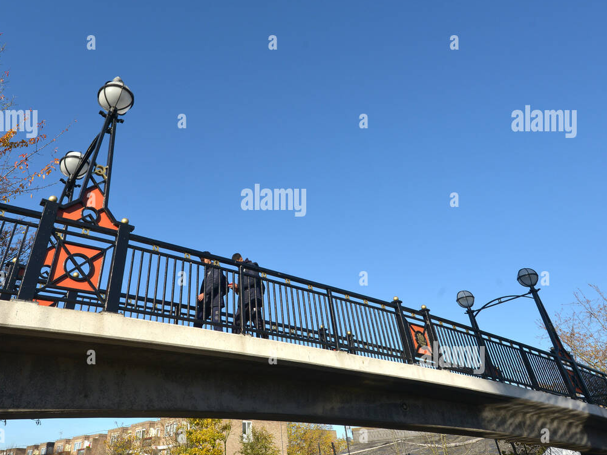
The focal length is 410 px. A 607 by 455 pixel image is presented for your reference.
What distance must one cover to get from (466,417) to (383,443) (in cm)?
3516

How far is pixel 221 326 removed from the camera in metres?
6.33

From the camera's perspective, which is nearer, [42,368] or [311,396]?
[42,368]

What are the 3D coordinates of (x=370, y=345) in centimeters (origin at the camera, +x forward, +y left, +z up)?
(836, -132, -237)

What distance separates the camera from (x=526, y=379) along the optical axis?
460 inches

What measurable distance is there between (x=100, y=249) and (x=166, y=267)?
3.29ft

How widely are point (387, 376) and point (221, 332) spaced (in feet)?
11.8

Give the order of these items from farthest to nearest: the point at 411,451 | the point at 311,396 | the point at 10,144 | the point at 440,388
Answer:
1. the point at 411,451
2. the point at 10,144
3. the point at 440,388
4. the point at 311,396

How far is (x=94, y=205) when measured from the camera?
6.30 metres

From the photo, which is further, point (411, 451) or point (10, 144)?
point (411, 451)

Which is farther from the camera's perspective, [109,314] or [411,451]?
[411,451]

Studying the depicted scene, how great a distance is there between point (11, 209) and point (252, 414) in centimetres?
472

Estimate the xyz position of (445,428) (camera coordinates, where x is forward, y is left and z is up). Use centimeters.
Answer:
(948, -318, -453)

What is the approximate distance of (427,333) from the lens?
9.89 m

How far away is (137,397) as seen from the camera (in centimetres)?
551

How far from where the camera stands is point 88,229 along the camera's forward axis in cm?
567

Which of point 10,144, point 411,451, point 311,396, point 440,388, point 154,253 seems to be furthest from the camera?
point 411,451

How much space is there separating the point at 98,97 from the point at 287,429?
5189cm

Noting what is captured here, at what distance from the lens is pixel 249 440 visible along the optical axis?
4079cm

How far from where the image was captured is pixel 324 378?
24.7 ft

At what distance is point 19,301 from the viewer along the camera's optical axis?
446 cm

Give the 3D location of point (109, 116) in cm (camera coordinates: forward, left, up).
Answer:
(767, 375, 214)

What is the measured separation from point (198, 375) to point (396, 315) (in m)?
4.94
